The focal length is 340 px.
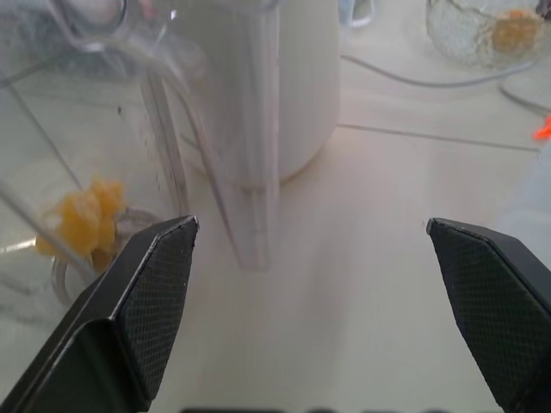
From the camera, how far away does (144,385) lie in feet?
0.21

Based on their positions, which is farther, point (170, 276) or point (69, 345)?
point (170, 276)

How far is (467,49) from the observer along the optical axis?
38.5 centimetres

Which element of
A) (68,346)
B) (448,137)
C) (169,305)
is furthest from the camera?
(448,137)

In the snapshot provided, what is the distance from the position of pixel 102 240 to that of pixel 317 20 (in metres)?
0.17

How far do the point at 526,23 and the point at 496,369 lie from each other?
46.2 cm

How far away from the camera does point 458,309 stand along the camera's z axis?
8.5 centimetres

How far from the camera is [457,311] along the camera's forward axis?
0.280 feet

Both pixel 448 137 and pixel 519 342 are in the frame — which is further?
pixel 448 137

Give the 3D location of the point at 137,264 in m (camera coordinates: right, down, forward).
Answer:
(-0.027, 0.011, 0.067)

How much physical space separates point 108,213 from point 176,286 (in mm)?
145

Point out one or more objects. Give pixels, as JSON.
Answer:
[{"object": "handle", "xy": [250, 164]}]

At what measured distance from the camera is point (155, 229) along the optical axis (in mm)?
85

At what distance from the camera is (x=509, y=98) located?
0.34 metres

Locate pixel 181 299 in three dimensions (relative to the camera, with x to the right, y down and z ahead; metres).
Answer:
(-0.022, 0.023, 0.084)

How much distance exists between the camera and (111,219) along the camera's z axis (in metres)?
0.21

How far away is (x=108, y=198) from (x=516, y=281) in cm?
20.4

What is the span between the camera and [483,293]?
0.241 ft
